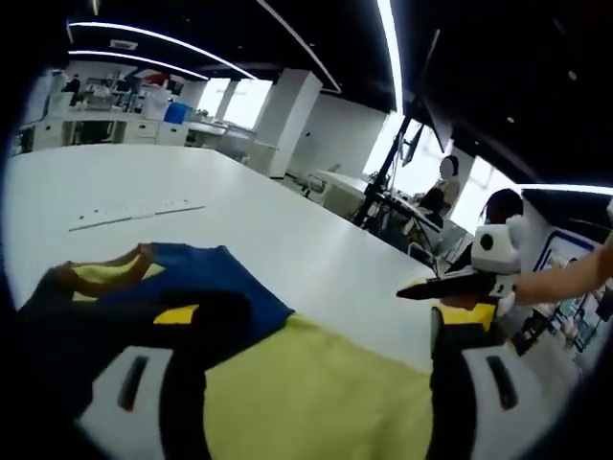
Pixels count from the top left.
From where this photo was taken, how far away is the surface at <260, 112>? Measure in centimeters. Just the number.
454.2
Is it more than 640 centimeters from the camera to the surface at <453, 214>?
No.
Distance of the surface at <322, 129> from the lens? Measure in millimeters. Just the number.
4621
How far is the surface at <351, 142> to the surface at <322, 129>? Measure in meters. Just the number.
0.810
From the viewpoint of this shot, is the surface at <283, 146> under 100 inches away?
No.
